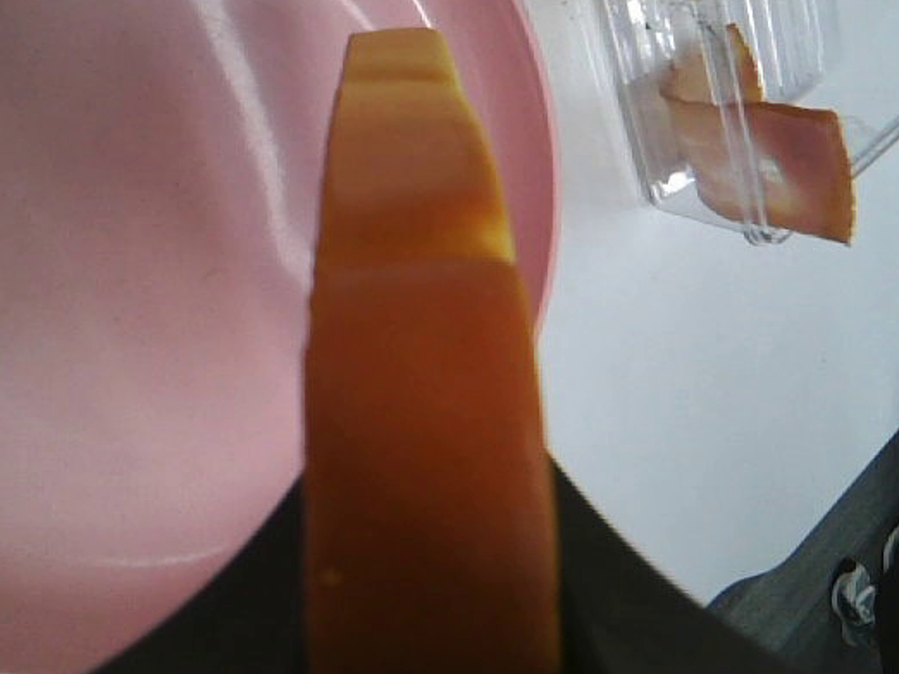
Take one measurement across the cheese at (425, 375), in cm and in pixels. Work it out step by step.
True span ≈ 1.8 cm
Edge pixels: (305, 375), (536, 375)
Span in the image = 536 − 305 = 231 px
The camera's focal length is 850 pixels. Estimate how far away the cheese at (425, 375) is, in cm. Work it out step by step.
Depth = focal length × true span / span in the image = 850 × 1.8 / 231 = 6.6 cm
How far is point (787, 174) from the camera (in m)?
0.266
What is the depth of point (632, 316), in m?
0.333
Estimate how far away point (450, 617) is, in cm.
6.4
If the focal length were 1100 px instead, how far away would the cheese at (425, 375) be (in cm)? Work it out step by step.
Depth = focal length × true span / span in the image = 1100 × 1.8 / 231 = 8.6 cm
